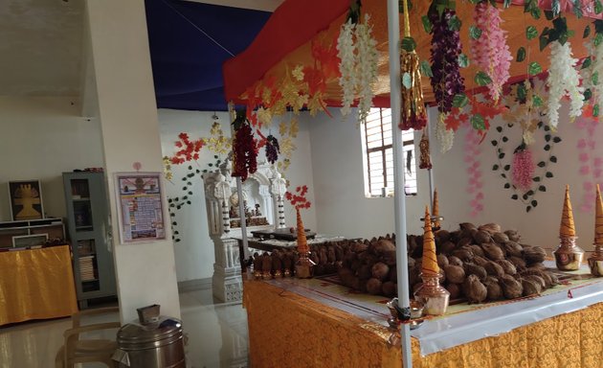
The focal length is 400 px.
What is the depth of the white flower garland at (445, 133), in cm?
268.2
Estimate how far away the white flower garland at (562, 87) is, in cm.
176.0
